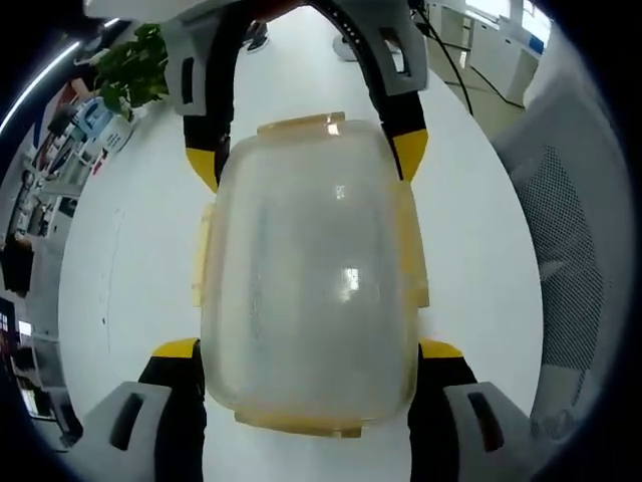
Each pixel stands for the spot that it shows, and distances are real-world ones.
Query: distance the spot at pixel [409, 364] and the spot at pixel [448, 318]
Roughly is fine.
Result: approximately 9 cm
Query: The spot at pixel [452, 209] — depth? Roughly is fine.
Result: approximately 16 cm
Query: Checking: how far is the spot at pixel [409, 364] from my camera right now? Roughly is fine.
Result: approximately 7 cm
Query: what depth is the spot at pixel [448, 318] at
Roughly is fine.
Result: approximately 13 cm
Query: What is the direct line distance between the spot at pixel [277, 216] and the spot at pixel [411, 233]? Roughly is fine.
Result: approximately 7 cm
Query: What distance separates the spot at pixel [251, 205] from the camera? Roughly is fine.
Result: approximately 11 cm
